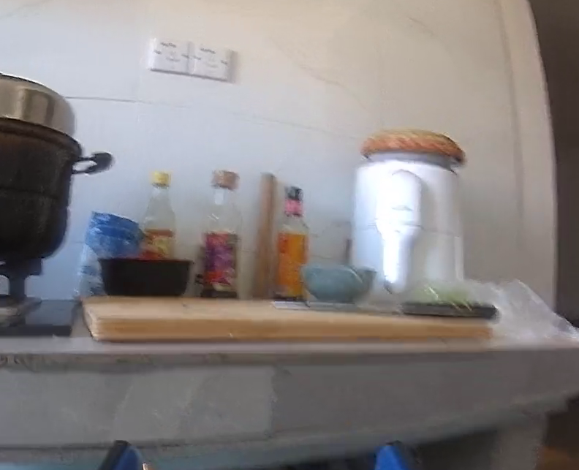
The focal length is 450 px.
**Question:** is point (116, 272) further away than 29cm from cam
Reply YES or NO.
**Answer:** YES

**Question:** distance camera point (444, 273)
[cm]
**Answer:** 81.3cm

**Question:** If I'm looking through this camera, how far away is point (203, 327), in cm?
**Answer:** 33.3cm

**Question:** How far away from the viewer does point (112, 361) sit, in cm?
**Answer:** 27.3cm

**Question:** From this vantage point, how far off is point (134, 359), in cm?
**Answer:** 28.0cm

**Question:** Is point (76, 333) in excess of 20cm from the lens? Reply YES or NO.
**Answer:** YES

**Question:** What distance is point (6, 231) from the camera at, in cm?
**Answer:** 41.8cm

